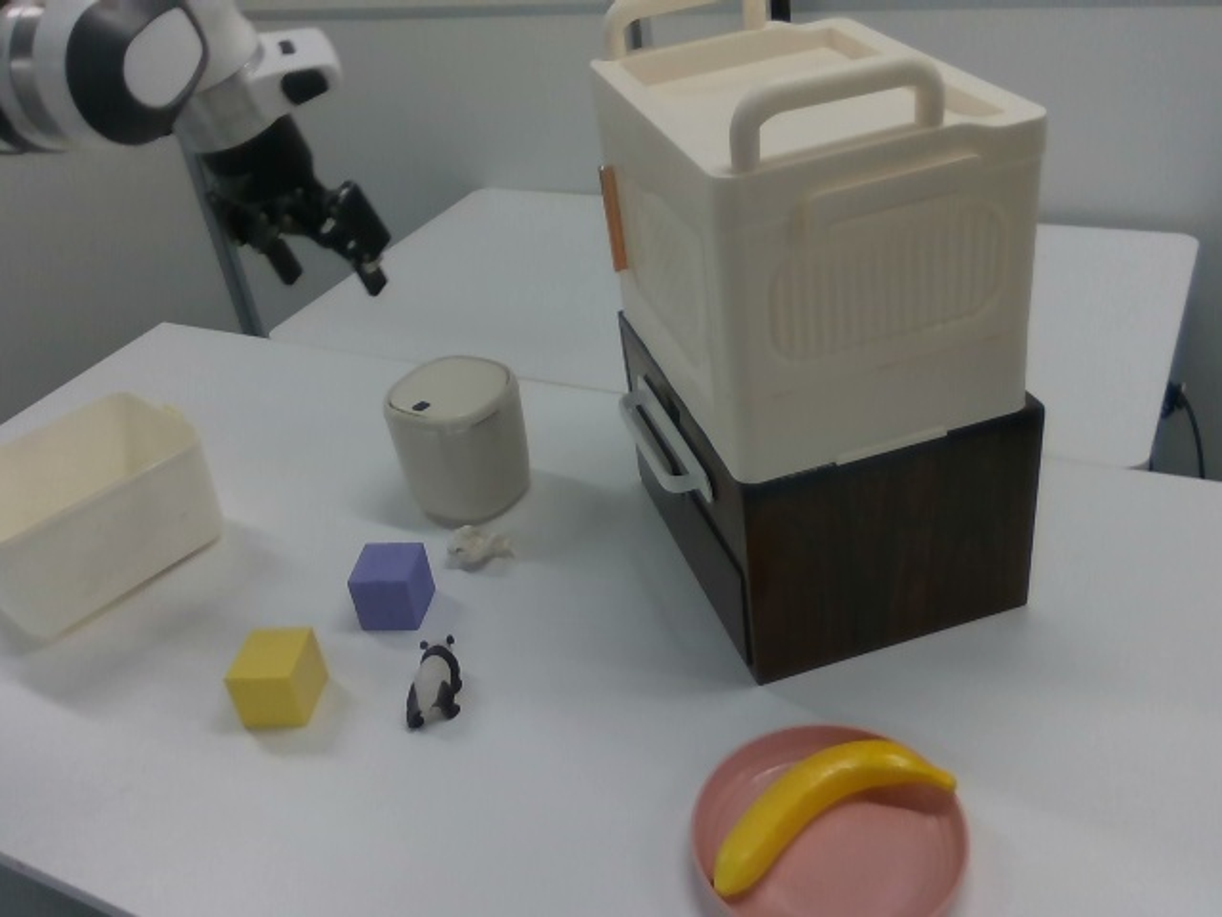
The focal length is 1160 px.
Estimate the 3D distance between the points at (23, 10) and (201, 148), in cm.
15.1
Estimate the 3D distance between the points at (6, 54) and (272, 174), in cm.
20.0
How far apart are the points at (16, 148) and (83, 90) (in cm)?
9.9
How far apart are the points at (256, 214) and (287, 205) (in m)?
0.030
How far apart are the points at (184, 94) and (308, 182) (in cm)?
14.7
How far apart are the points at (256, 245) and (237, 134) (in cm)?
15.3
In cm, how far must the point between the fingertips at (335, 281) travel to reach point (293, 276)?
4.3
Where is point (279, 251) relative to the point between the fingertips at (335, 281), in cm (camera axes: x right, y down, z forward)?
-4.6, -2.5, -0.4
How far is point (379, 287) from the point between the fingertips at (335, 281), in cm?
5.6
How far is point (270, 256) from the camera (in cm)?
97.7
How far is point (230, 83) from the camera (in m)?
0.803
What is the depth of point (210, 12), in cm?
77.5
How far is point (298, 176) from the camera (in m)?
0.879
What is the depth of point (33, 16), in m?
0.700
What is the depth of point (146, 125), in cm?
73.0
